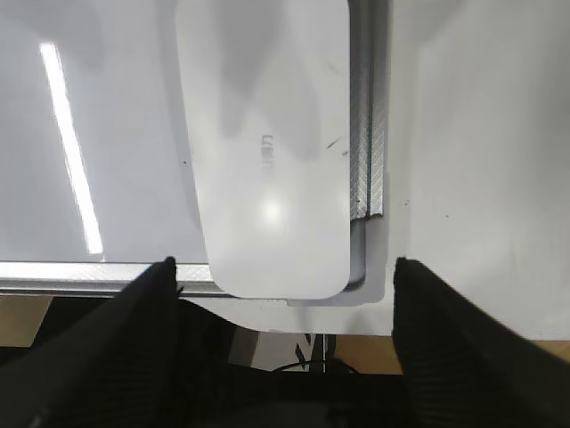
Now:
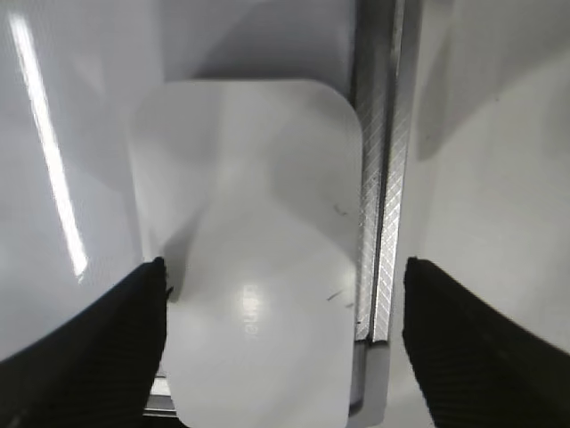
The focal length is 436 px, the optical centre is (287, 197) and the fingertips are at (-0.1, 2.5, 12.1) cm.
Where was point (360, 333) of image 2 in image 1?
[359, 210]
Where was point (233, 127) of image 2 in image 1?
out of view
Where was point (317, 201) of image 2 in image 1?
[315, 60]
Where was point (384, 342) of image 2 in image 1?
[379, 215]
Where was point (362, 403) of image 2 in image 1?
[364, 278]
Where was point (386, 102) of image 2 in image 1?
out of view
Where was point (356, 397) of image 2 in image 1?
[359, 273]
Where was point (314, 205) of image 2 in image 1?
[313, 63]
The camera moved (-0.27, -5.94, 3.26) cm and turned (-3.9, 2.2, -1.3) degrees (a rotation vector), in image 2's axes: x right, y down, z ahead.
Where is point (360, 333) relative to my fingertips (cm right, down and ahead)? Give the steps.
Same point in image 1: (359, 210)
Lens distortion: small
Without the rotation = (359, 210) rotated by (3.9, -2.2, 1.3) degrees = (342, 182)
Parallax in y = 182 - 333 = -151 px
Pixels from centre = 182 - 197 = -15 px
Depth = (focal length * move down - pixels from centre * move ahead) / parallax = (436 * (-5.94) - (-15) * 3.26) / (-151) = (-2589.84 - (-48.9)) / (-151) = -2540.94 / (-151) = 16.8 cm
Right of the camera = (x - centre x) * depth / focal length = (360 - 287) * 16.8 / 436 = 2.8 cm
Down from the camera = (y - centre y) * depth / focal length = (333 - 197) * 16.8 / 436 = 5.2 cm
Offset = (right, down, depth) - fingertips = (2.8, 5.2, 16.8) - (-0.1, 2.5, 12.1) = (2.9, 2.7, 4.7) cm
Is that point where the fingertips would close? no
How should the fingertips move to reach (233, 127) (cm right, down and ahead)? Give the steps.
Same point in image 1: out of view, so can't triangulate
Depth ≈ 11.7 cm
Right of the camera = (x - centre x) * depth / focal length = (233 - 287) * 11.7 / 436 = -1.4 cm
Down from the camera = (y - centre y) * depth / focal length = (127 - 197) * 11.7 / 436 = -1.9 cm
Offset = (right, down, depth) - fingertips = (-1.4, -1.9, 11.7) - (-0.1, 2.5, 12.1) = (-1.3, -4.4, -0.4) cm
Is that point where the fingertips would close? no
